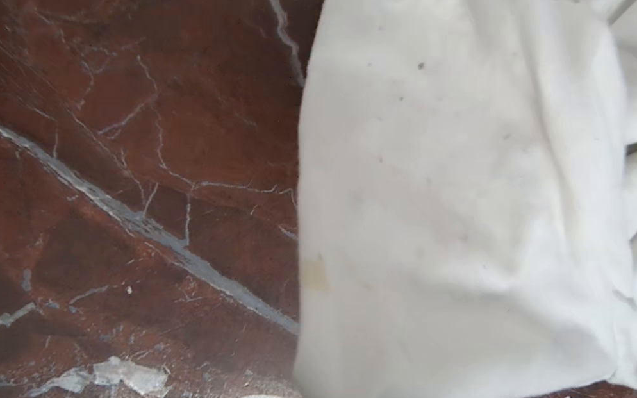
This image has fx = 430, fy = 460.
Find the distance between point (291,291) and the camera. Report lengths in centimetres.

20.4 cm

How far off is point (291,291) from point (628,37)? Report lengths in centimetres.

20.5 cm

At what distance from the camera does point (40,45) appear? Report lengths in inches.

7.1 in

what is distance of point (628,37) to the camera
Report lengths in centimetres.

20.6 cm

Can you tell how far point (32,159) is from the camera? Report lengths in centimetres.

18.3 cm

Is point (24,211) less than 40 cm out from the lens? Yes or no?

yes

